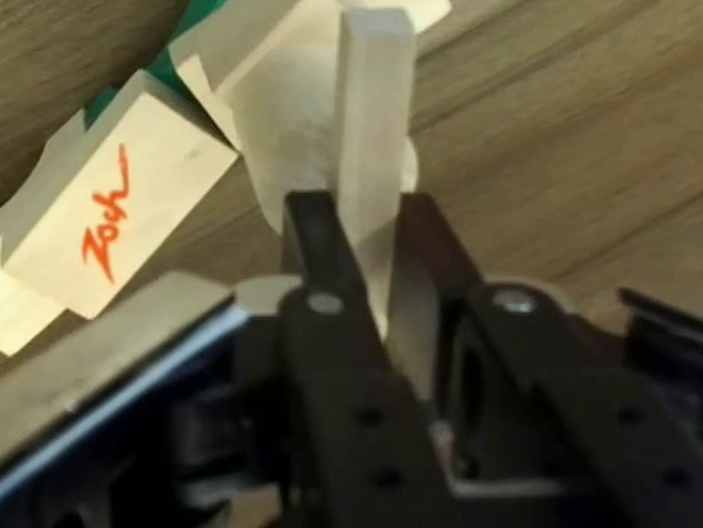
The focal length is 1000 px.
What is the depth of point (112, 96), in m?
0.265
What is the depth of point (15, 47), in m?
0.266
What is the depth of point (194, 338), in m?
0.119
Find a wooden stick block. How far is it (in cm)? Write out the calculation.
Pixel: (151, 159)
Endpoints: (64, 158), (161, 243)
Apparent size = √((161 − 64)² + (243 − 158)²) = 129 px
True size ≈ 3.2 cm
Depth = focal length × true size ÷ apparent size = 1000 × 3.2 ÷ 129 = 24.8 cm
